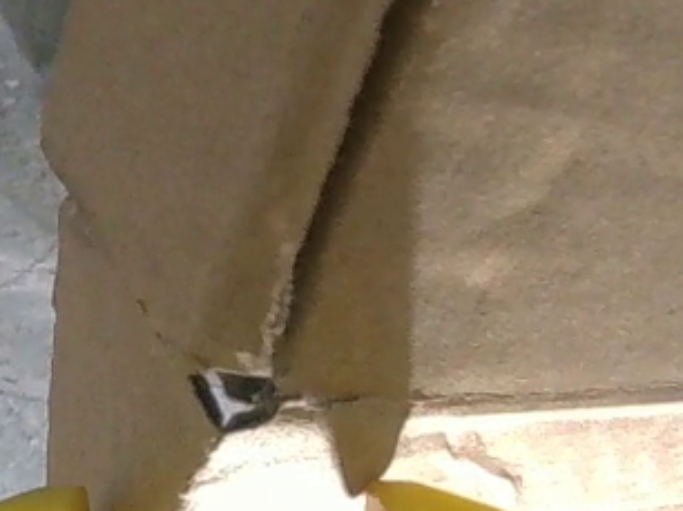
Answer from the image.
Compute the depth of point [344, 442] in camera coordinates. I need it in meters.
About 0.093 meters
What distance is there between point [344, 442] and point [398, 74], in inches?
About 1.6 inches
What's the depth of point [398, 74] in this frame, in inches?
About 2.7 inches
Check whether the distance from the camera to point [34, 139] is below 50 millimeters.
No
